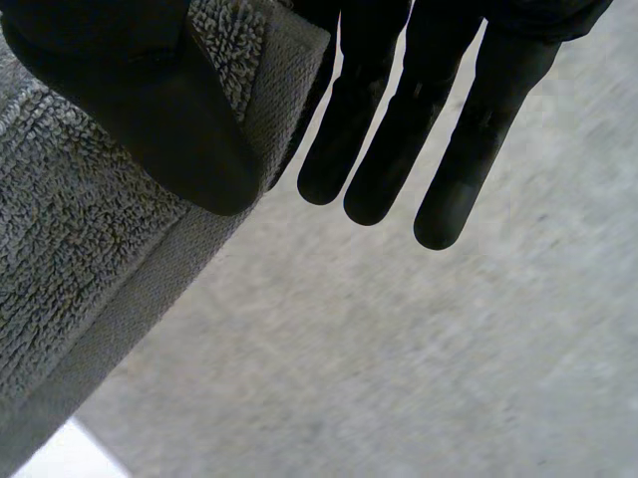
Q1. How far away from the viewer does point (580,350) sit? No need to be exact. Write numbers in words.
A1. Sixty-three centimetres

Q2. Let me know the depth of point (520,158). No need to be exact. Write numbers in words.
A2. Fifty-eight centimetres

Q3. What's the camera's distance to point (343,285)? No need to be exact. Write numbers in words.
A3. Sixty-two centimetres

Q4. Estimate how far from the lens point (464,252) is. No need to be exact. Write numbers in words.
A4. Sixty-one centimetres

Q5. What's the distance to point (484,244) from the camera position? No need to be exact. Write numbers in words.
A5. Sixty-one centimetres

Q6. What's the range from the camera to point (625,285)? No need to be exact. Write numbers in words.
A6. Sixty-two centimetres

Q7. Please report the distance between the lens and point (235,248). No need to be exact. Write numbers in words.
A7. Sixty-two centimetres

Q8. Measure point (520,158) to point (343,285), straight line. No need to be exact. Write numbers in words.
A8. Thirty-three centimetres

